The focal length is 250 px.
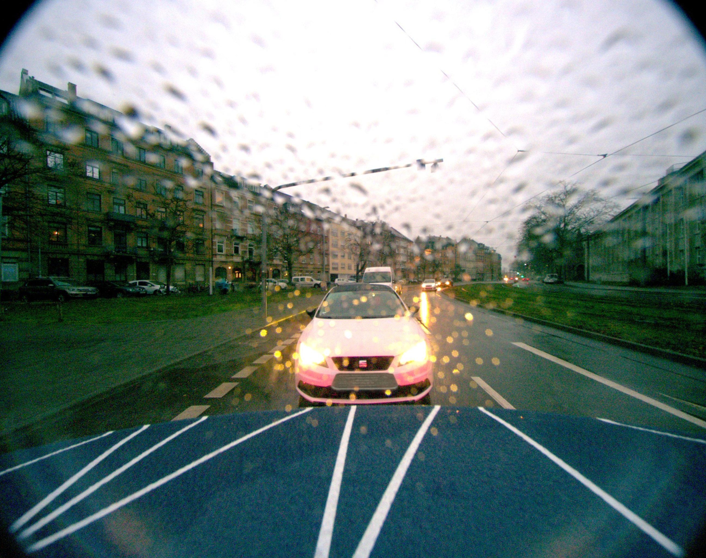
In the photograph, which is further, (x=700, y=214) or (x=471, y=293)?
(x=700, y=214)

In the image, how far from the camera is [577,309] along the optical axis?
10.7 metres

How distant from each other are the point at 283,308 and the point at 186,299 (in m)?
9.87

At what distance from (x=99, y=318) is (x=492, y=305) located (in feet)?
58.5

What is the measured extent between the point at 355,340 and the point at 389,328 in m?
0.60

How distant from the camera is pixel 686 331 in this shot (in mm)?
6490

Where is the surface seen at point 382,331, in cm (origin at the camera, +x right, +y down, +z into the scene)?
(39, 69, 348)

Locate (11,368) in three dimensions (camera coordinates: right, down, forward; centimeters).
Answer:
(-640, 162, 463)

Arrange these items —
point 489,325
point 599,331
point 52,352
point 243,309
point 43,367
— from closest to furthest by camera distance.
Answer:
1. point 43,367
2. point 52,352
3. point 599,331
4. point 489,325
5. point 243,309

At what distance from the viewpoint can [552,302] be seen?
534 inches

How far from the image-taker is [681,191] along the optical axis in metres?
27.9

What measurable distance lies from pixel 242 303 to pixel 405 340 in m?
15.5

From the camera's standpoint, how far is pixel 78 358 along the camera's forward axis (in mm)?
5186

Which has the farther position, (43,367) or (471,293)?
(471,293)

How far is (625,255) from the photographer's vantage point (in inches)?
1736

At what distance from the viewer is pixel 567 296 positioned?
18043 mm

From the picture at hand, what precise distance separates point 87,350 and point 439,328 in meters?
9.28

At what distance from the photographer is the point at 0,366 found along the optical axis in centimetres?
475

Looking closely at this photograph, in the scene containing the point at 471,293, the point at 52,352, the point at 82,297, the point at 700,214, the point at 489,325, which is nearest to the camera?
the point at 52,352

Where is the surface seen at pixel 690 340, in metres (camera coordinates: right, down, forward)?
(7.54, 1.33, 5.56)

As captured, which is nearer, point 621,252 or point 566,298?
point 566,298

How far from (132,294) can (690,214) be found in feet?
172

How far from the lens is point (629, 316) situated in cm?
906
